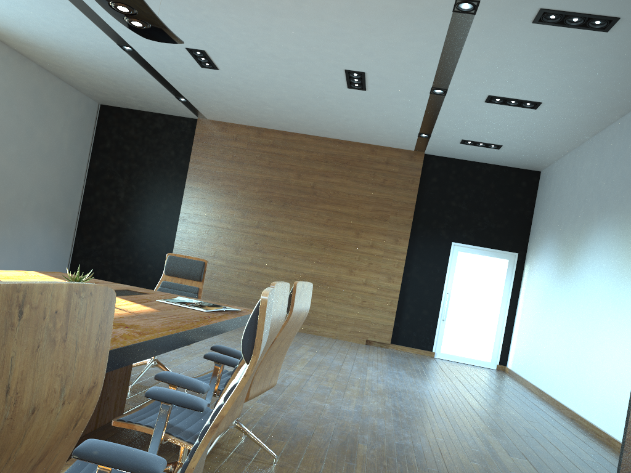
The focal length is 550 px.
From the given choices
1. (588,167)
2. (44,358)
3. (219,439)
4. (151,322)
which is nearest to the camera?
(44,358)

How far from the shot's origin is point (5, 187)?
878 cm

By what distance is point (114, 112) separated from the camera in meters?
11.0

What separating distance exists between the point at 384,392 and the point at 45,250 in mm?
7243

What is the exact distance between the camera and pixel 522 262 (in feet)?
32.7

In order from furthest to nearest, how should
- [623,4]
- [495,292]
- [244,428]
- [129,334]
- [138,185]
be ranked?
[138,185], [495,292], [623,4], [244,428], [129,334]

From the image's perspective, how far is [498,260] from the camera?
10.0 m

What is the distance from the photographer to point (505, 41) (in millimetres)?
5291

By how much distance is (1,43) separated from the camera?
321 inches

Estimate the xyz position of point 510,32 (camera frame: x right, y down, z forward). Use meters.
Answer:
(1.82, -2.14, 5.10)

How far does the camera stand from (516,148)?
8822 mm

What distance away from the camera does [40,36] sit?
7600 mm

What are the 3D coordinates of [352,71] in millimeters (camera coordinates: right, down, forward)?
(455, -2358, 6771)

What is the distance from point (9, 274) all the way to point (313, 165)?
23.6 feet

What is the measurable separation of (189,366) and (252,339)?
4.31 m

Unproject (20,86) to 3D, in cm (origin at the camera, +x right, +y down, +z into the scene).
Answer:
(-471, -280, 871)

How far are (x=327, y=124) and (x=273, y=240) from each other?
7.93 feet

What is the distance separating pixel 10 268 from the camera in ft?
30.3

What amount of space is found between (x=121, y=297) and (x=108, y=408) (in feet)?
2.31

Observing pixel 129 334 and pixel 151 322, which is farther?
pixel 151 322

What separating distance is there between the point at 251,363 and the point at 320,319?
8.80 metres

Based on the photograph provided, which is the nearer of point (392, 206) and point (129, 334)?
point (129, 334)

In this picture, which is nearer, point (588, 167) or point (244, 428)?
point (244, 428)
